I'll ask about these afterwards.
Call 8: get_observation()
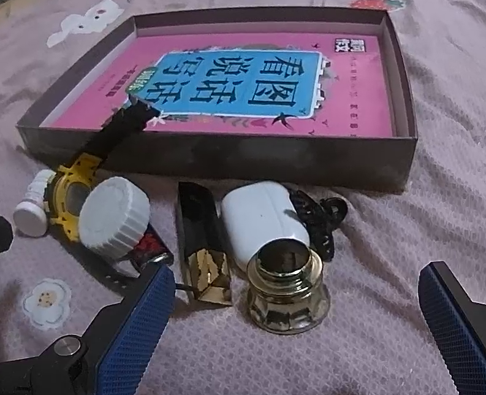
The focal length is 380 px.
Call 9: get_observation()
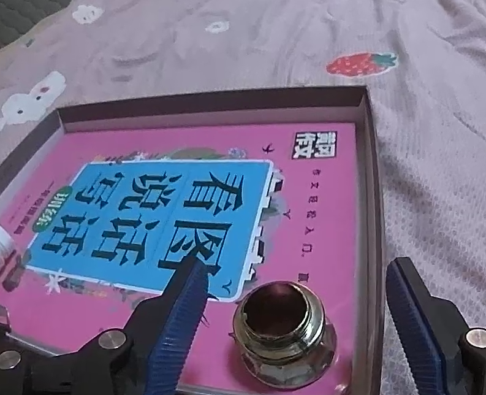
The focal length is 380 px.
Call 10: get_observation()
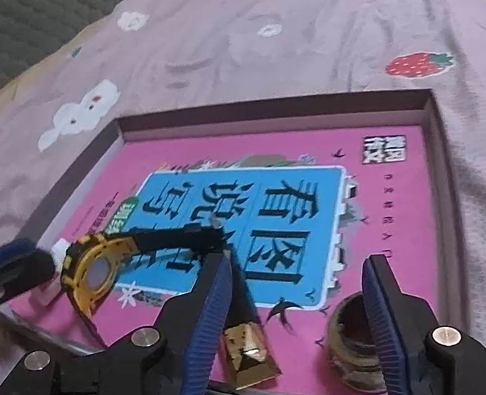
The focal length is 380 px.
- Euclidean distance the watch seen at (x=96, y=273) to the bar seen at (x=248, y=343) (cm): 11.4
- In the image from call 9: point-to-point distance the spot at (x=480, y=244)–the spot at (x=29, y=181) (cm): 35.7
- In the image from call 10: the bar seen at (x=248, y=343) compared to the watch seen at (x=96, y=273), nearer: bar
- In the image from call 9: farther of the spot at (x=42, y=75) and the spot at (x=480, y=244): spot at (x=42, y=75)
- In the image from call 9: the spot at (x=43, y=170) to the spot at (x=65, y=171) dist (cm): 2.9
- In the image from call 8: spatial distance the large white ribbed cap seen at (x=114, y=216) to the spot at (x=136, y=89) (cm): 16.8
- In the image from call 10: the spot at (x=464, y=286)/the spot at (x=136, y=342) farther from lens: spot at (x=464, y=286)
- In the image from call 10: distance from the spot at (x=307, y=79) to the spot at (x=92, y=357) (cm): 35.3
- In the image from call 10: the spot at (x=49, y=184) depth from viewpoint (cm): 37.0
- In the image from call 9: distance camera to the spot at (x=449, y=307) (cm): 8.3
